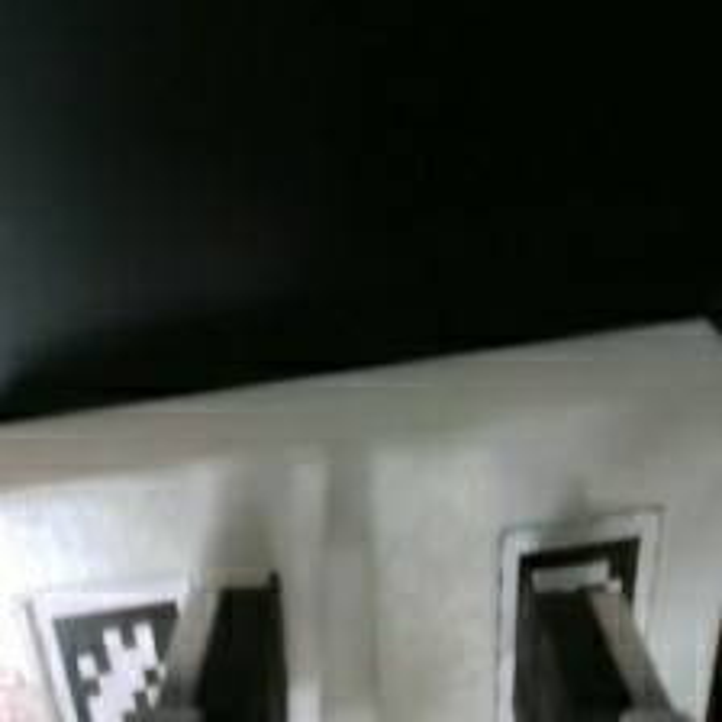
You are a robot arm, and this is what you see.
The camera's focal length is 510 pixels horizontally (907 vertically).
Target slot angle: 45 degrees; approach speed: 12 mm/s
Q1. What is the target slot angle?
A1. 45 degrees

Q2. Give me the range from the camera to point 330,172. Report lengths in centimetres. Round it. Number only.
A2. 8

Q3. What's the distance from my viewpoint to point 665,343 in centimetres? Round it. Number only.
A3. 8

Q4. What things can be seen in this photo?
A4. A pale surface, black-and-white square markers, dark gripper fingers, a dark area

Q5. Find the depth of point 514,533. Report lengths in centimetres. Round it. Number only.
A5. 8

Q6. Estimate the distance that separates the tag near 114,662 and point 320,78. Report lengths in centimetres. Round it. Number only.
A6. 6

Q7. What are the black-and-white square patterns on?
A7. The black-and-white square patterns are on the pale surface.

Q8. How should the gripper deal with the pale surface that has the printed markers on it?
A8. Approach slowly and avoid scraping the markers

